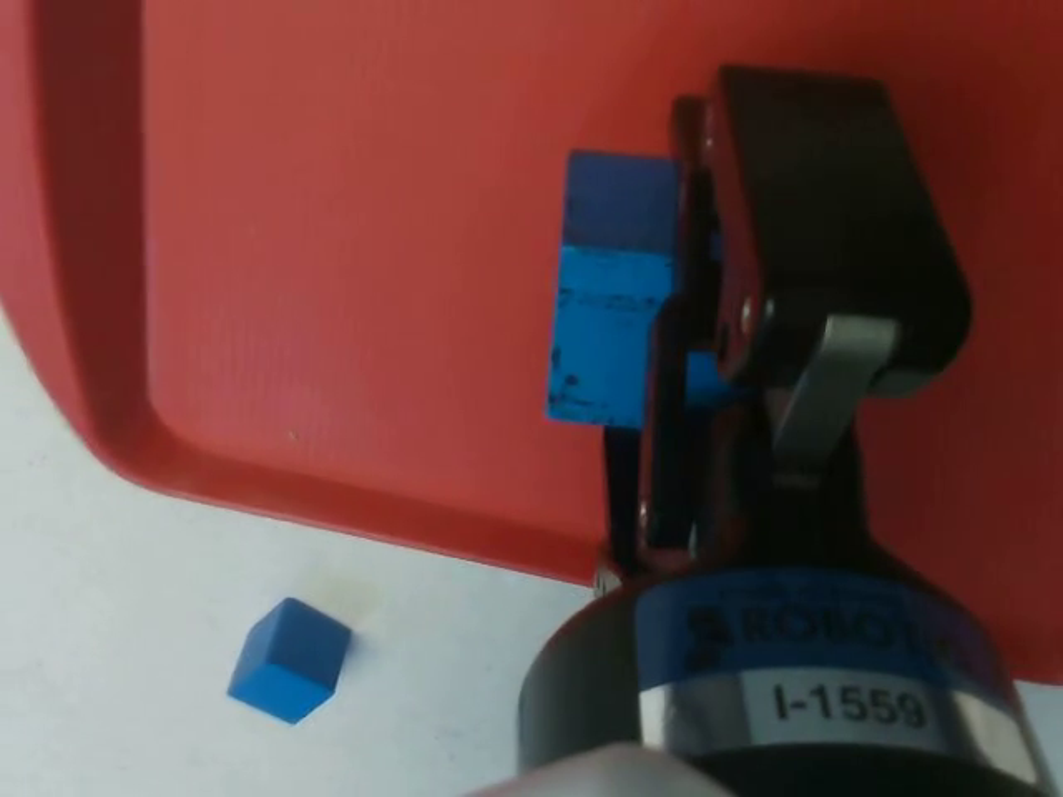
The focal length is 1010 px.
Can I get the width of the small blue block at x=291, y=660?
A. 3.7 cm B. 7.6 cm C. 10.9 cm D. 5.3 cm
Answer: A.
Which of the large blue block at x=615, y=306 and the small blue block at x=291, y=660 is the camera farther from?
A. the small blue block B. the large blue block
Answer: A.
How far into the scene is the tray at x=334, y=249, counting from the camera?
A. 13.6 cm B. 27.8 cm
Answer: B.
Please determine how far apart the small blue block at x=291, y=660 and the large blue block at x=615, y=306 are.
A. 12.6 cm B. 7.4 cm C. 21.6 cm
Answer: C.
